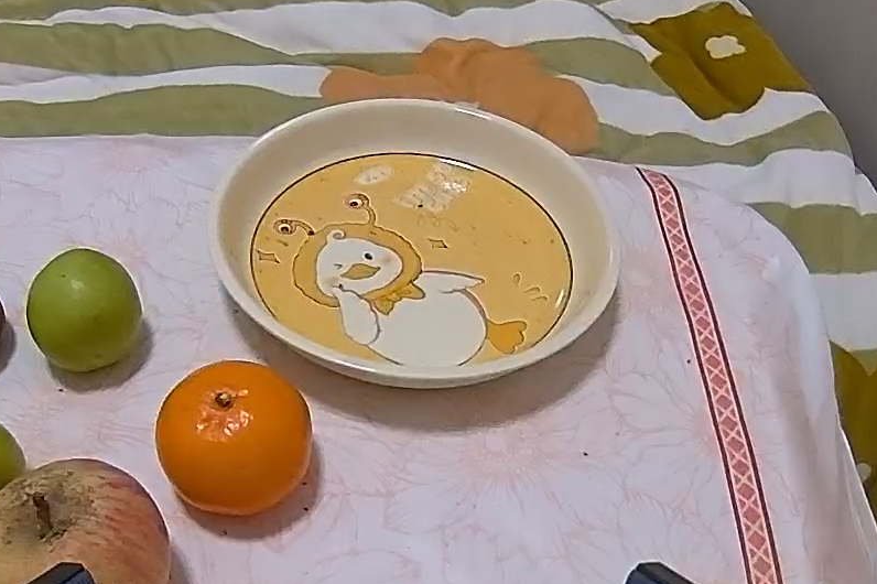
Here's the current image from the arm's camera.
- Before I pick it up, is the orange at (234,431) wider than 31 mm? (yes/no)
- yes
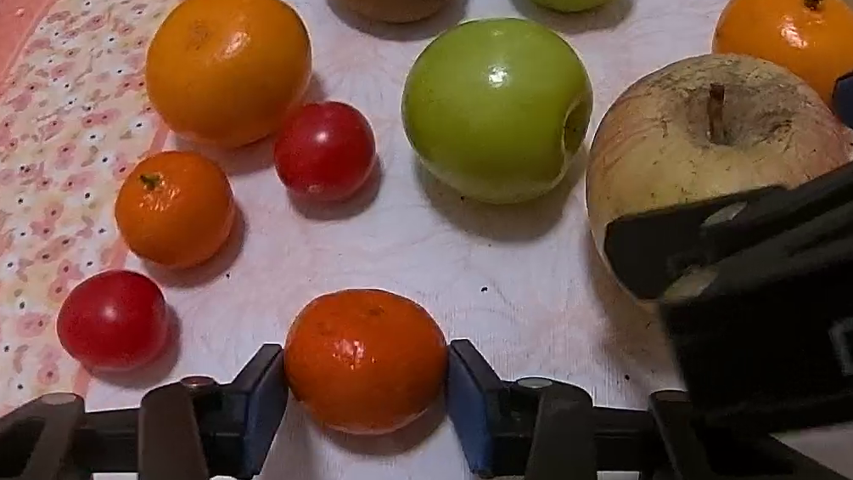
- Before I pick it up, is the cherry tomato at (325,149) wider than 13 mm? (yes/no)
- yes
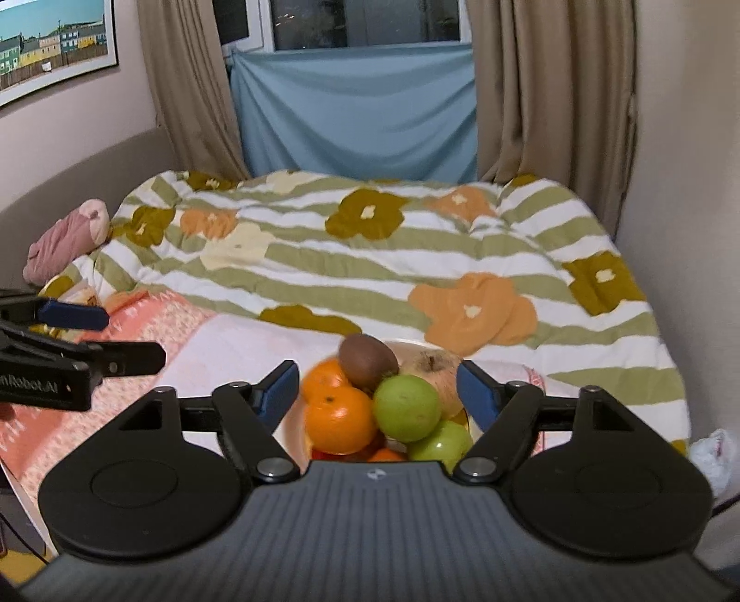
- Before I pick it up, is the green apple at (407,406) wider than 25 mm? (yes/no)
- yes
